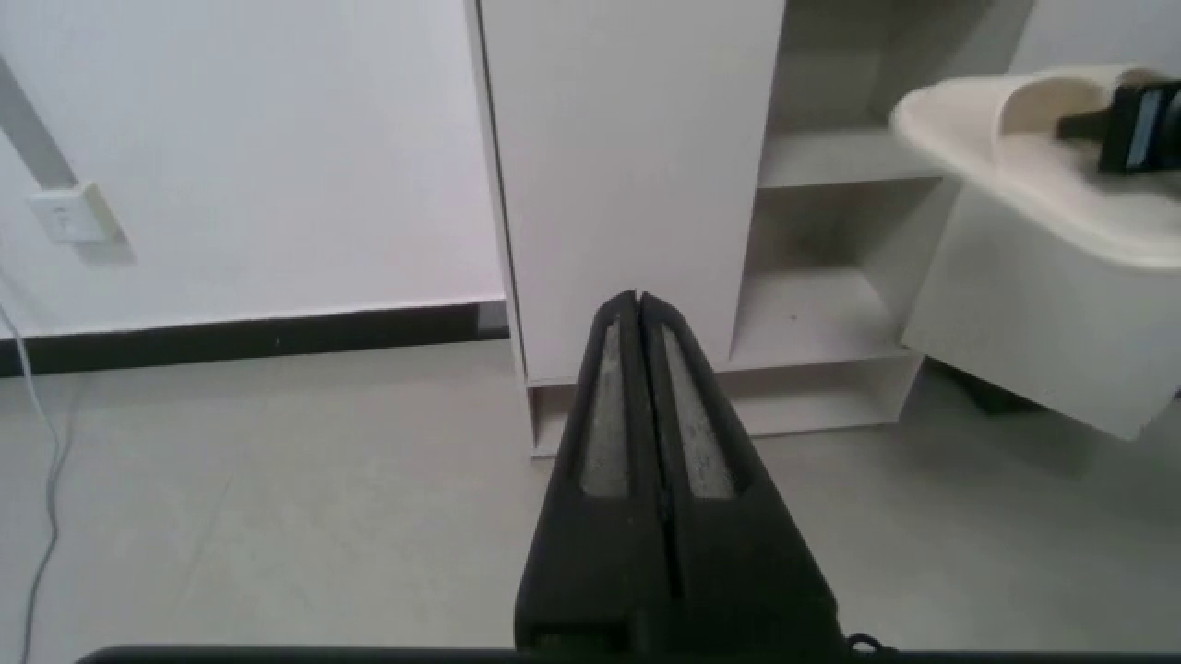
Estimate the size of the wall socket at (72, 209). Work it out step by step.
True size ≈ 6.3 cm
Opposite edges: (69, 189), (79, 242)
Apparent size = √((79 − 69)² + (242 − 189)²) = 54 px
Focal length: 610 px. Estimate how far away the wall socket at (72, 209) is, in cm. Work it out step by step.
Distance = focal length × true size ÷ apparent size = 610 × 6.3 ÷ 54 = 71.2 cm
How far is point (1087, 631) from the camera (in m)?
0.574
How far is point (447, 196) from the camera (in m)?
0.751
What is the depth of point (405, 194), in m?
0.743
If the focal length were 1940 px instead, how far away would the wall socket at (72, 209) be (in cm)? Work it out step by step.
Distance = focal length × true size ÷ apparent size = 1940 × 6.3 ÷ 54 = 226.3 cm
